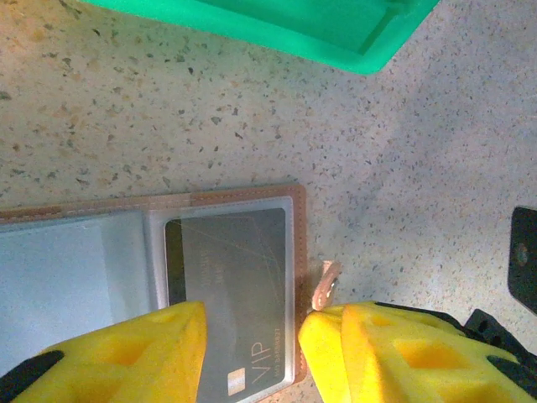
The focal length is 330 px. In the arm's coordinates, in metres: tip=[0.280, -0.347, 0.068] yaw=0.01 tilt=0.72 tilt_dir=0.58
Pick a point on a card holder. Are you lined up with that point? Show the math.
Card holder: pixel (88, 266)
Spot straight below the gripper: (197, 270)
Offset right in the image ≈ -0.040 m
Offset up in the image ≈ 0.009 m
Image right, in the arm's axes = (cos(yaw), sin(yaw)) = (cos(0.01), sin(0.01)) = (1.000, 0.010)
Image up, in the arm's axes = (-sin(yaw), cos(yaw)) = (-0.010, 1.000)
Move = offset right · image right + offset up · image up = -0.040 · (1.000, 0.010) + 0.009 · (-0.010, 1.000) = (-0.040, 0.009) m
New position = tip + move = (0.280, -0.347) + (-0.040, 0.009) = (0.240, -0.338) m
Length of the move = √((-0.040)² + 0.009²) = 0.041 m
Lined up (within 0.02 m)? 0.041 ≥ 0.02, so no
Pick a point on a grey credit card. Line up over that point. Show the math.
Grey credit card: pixel (226, 259)
Spot straight below the gripper: (197, 270)
Offset right in the image ≈ 0.014 m
Offset up in the image ≈ 0.003 m
Image right, in the arm's axes = (cos(yaw), sin(yaw)) = (cos(0.01), sin(0.01)) = (1.000, 0.010)
Image up, in the arm's axes = (-sin(yaw), cos(yaw)) = (-0.010, 1.000)
Move = offset right · image right + offset up · image up = 0.014 · (1.000, 0.010) + 0.003 · (-0.010, 1.000) = (0.014, 0.003) m
New position = tip + move = (0.280, -0.347) + (0.014, 0.003) = (0.294, -0.344) m
Length of the move = √(0.014² + 0.003²) = 0.014 m
Lined up before the move (within 0.02 m)? 0.014 < 0.02, so yes
